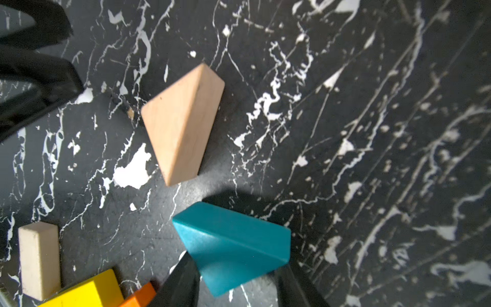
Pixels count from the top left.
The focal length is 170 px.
Q1. Tell me the end-effector-frame translation to the wooden block @ <178, 115>.
A1. 3.0 cm to the left, 6.7 cm up, 1.9 cm forward

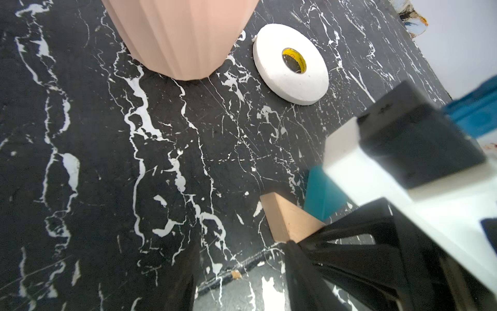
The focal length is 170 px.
Q2. Tell me the end-effector-frame translation to the white tape roll @ <278, 42>.
A2. 4.9 cm to the right, 10.4 cm up, 21.3 cm forward

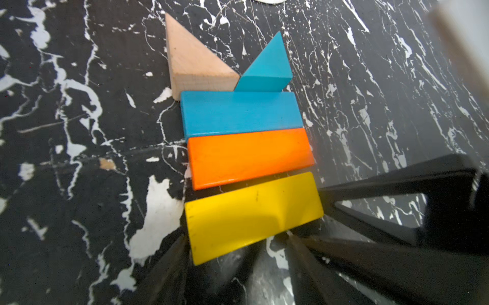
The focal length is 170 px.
Q3. Tell me the end-effector-frame translation to the blue triangle @ <267, 76>.
A3. 1.9 cm to the right, 7.6 cm up, 6.0 cm forward

